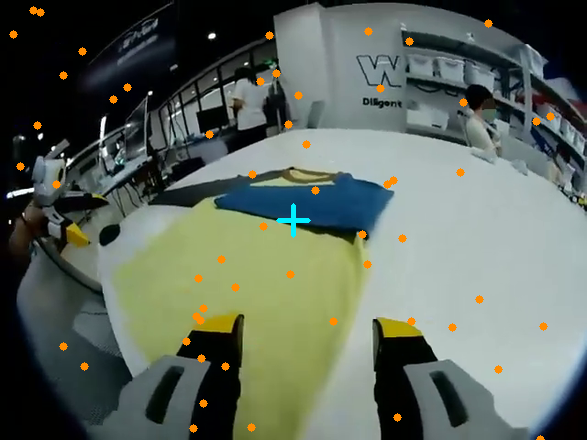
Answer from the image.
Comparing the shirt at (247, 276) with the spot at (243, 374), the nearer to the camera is the spot at (243, 374).
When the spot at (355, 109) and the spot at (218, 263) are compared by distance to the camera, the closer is the spot at (218, 263).
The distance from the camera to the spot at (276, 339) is 14.1 cm.
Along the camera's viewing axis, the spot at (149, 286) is 19.6 cm out.
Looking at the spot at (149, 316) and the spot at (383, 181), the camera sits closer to the spot at (149, 316).
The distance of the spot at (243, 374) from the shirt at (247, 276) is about 10.7 cm.
